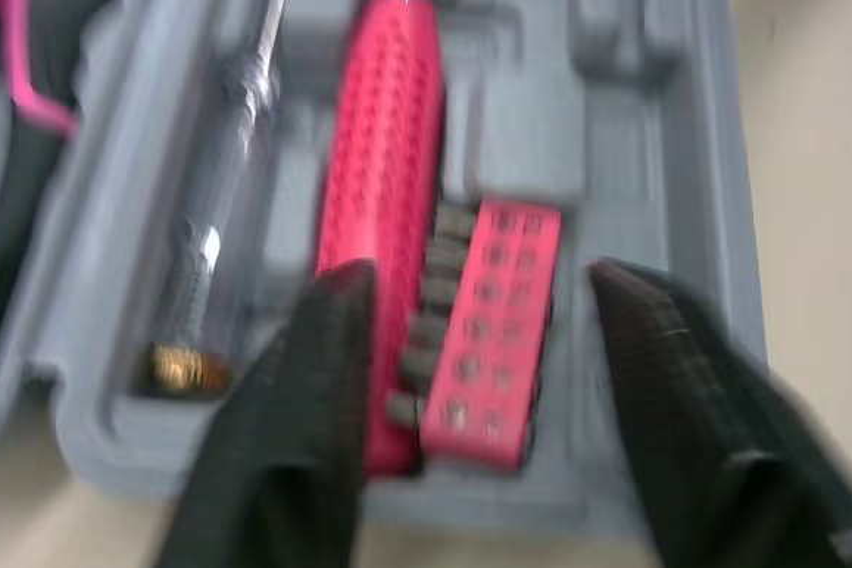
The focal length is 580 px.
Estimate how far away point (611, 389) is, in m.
0.107
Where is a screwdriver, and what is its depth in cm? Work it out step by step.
Pixel: (386, 146)
Edge pixels: (325, 190), (434, 199)
Size in pixels = sqrt((434 - 325)^2 + (199 - 190)^2) = 109 px
Actual size: about 2.2 cm
Distance from the camera = focal length * actual size / size in pixels = 580 * 2.2 / 109 = 11.7 cm
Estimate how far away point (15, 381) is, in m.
0.100
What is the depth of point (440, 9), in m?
0.139
